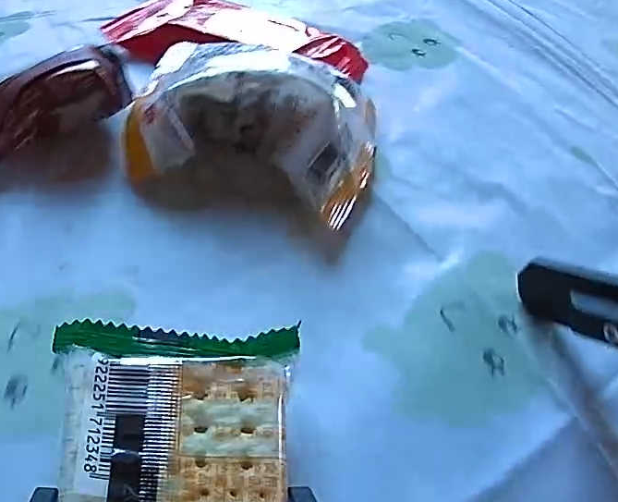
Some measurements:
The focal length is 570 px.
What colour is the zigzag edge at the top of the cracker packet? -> The zigzag edge is green.
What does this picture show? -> A clear packet of crackers sits at the bottom of the view, with several shiny snack packages behind it on a pale cloth with green patches, and a black object at the right edge.
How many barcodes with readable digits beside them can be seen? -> There is one barcode with readable digits beside it.
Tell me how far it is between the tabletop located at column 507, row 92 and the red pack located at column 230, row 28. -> 132 mm
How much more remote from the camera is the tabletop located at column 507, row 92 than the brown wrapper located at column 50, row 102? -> 67 mm
